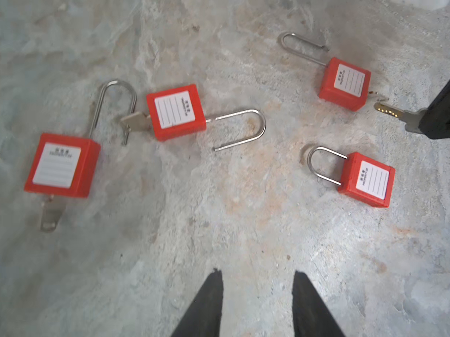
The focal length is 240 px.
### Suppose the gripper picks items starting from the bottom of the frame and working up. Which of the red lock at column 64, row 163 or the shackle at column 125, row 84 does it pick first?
the red lock

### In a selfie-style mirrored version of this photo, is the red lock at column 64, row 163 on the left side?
no

